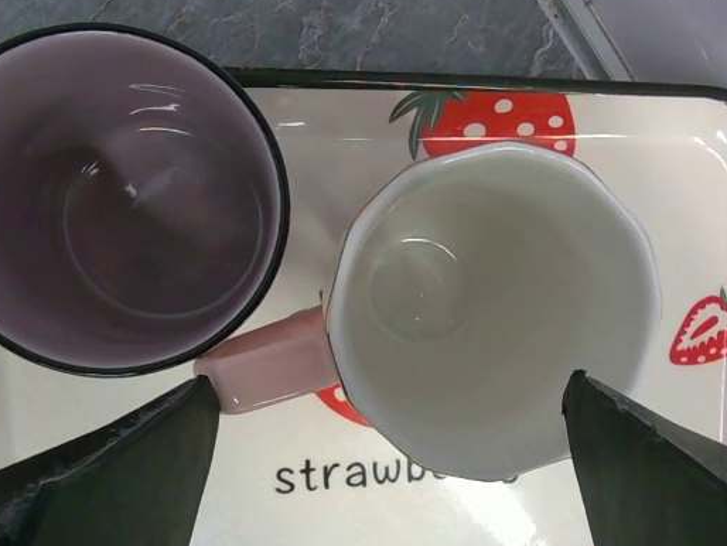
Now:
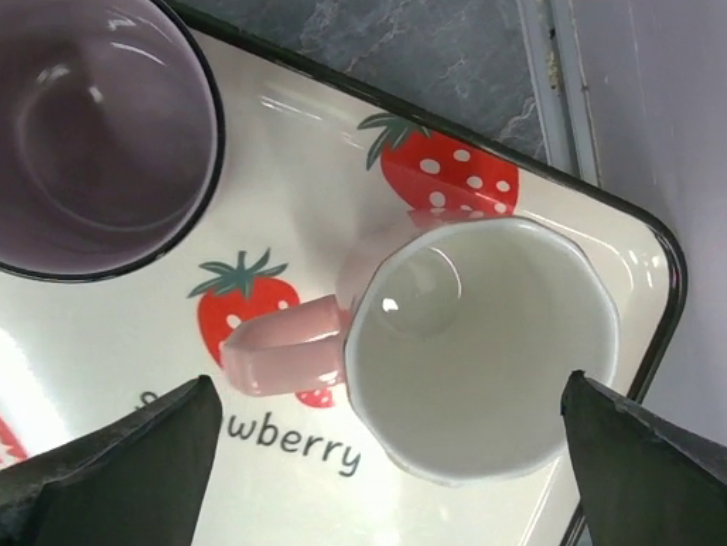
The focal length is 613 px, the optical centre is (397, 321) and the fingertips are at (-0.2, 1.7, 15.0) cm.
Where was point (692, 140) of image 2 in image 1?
out of view
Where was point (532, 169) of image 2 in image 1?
[580, 89]
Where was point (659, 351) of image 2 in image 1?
out of view
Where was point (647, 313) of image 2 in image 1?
out of view
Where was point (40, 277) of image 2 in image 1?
[118, 374]
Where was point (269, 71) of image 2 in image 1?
[284, 98]
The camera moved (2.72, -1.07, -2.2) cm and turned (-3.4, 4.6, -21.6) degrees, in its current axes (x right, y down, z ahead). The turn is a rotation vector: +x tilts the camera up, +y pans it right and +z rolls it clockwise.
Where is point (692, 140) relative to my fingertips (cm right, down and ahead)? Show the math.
Same point in image 1: out of view, so can't triangulate
Estimated depth ≈ 26.7 cm
Right of the camera ≈ 13.0 cm
Down from the camera ≈ -8.0 cm
From the fingertips = (right, down, depth) - fingertips = (13.0, -8.0, 26.7) - (-0.2, 1.7, 15.0) = (13.2, -9.7, 11.7) cm
Between the fingers? no
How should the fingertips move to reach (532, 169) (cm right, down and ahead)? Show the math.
Same point in image 1: (580, 89)
Lens distortion: small
With the camera's turn undone = (580, 89) rotated by (3.4, -4.6, 21.6) degrees = (610, 129)
Parallax in x = 610 - 532 = 78 px
Pixels from centre = 610 - 397 = 213 px
Depth = (focal length · move right - pixels from centre · move ahead) / parallax = (613 · 2.72 - 213 · (-2.2)) / 78 = (1667.36 - (-468.6)) / 78 = 2135.96 / 78 = 27.4 cm
Right of the camera = (x - centre x) · depth / focal length = (532 - 397) · 27.4 / 613 = 6.0 cm
Down from the camera = (y - centre y) · depth / focal length = (169 - 321) · 27.4 / 613 = -6.8 cm
From the fingertips = (right, down, depth) - fingertips = (6.0, -6.8, 27.4) - (-0.2, 1.7, 15.0) = (6.2, -8.5, 12.4) cm
Between the fingers? no
